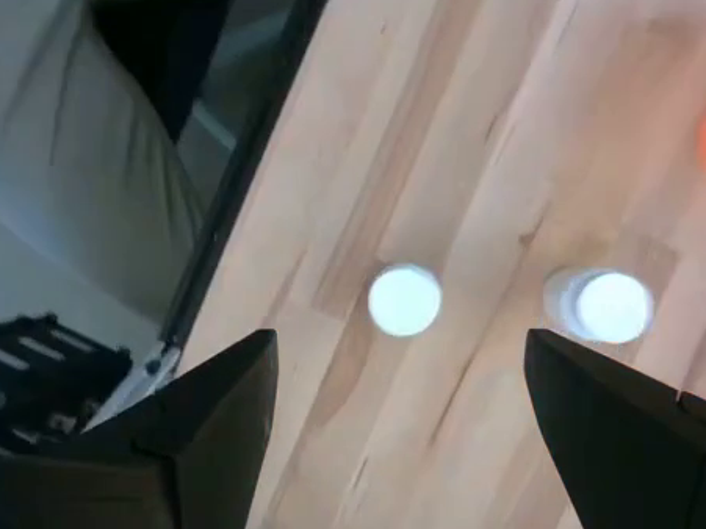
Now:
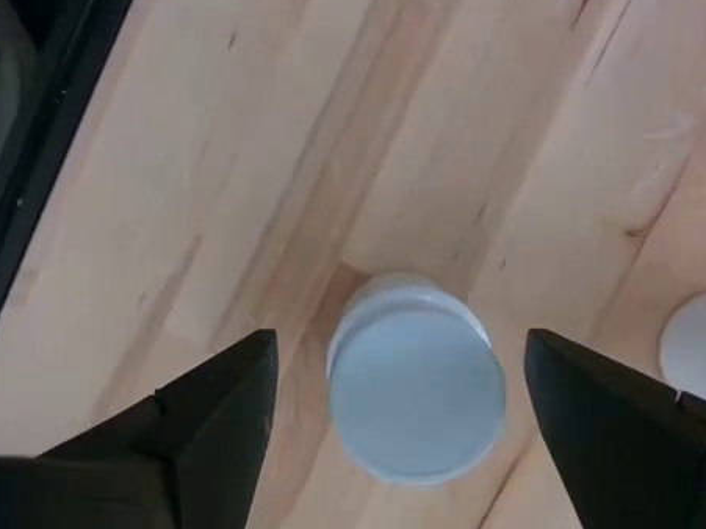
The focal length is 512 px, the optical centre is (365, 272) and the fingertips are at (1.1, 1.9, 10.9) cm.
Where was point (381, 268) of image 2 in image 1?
[396, 260]
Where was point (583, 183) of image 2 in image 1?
[497, 213]
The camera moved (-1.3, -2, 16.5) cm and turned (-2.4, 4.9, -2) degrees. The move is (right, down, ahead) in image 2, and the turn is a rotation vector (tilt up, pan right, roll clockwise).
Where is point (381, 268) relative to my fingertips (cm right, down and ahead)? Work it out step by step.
Match in image 1: (396, 260)
Lens distortion: small
Without the rotation = (396, 260) rotated by (2.4, -4.9, 2) degrees = (353, 239)
Parallax in y = 239 − 268 = -29 px
Pixels from centre = 239 − 272 = -33 px
Depth = (focal length × move down − pixels from centre × move ahead) ÷ parallax = (512 × (-2) − (-33) × 16.5) ÷ (-29) = (-1024 − (-544.5)) ÷ (-29) = -479.5 ÷ (-29) = 16.5 cm
Right of the camera = (x − centre x) × depth ÷ focal length = (381 − 365) × 16.5 ÷ 512 = 0.5 cm
Down from the camera = (y − centre y) × depth ÷ focal length = (268 − 272) × 16.5 ÷ 512 = -0.1 cm
From the fingertips = (right, down, depth) − fingertips = (0.5, -0.1, 16.5) − (1.1, 1.9, 10.9) = (-0.6, -2.0, 5.6) cm
If I closed now, would that point be between the fingertips? no
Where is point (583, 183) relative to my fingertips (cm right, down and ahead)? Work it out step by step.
Match in image 1: (497, 213)
Lens distortion: small
Without the rotation = (497, 213) rotated by (2.4, -4.9, 2) degrees = (454, 196)
Parallax in x = 454 − 583 = -129 px
Pixels from centre = 454 − 365 = 89 px
Depth = (focal length × move right − pixels from centre × move ahead) ÷ parallax = (512 × (-1.3) − 89 × 16.5) ÷ (-129) = (-665.6 − 1468.5) ÷ (-129) = -2134.1 ÷ (-129) = 16.5 cm
Right of the camera = (x − centre x) × depth ÷ focal length = (583 − 365) × 16.5 ÷ 512 = 7.0 cm
Down from the camera = (y − centre y) × depth ÷ focal length = (183 − 272) × 16.5 ÷ 512 = -2.9 cm
From the fingertips = (right, down, depth) − fingertips = (7.0, -2.9, 16.5) − (1.1, 1.9, 10.9) = (5.9, -4.8, 5.6) cm
If I closed now, would that point be between the fingertips? no
